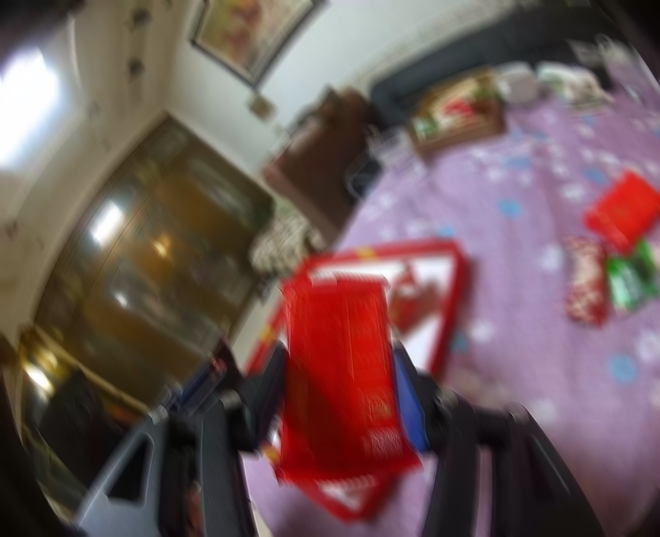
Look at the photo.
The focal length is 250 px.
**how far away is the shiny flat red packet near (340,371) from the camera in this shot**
0.4 ft

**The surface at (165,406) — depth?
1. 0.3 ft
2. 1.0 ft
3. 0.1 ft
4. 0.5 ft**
4

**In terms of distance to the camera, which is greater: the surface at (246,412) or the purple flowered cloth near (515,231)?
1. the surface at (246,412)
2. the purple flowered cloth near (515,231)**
2

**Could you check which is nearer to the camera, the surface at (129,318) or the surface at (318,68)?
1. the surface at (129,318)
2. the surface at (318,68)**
2

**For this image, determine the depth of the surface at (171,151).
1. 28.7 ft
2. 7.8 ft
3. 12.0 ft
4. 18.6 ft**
2

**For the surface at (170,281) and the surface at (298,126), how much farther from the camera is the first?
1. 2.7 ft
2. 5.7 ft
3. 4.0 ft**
3

